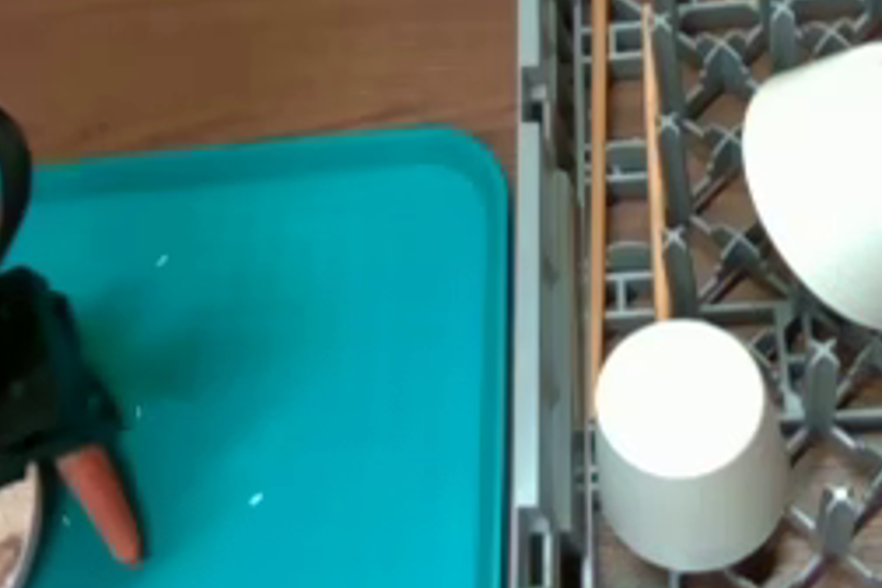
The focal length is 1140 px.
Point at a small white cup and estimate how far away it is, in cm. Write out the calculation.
Position in the image: (694, 467)
Endpoints: (596, 444), (782, 444)
Size in the image = 782 − 596 = 186 px
Real size ≈ 6.4 cm
Depth = focal length × real size / size in the image = 1140 × 6.4 / 186 = 39.2 cm
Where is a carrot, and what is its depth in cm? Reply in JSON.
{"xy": [103, 505], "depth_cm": 50.7}
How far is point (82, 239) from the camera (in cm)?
61.8
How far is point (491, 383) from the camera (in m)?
0.53
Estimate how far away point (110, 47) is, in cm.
68.7
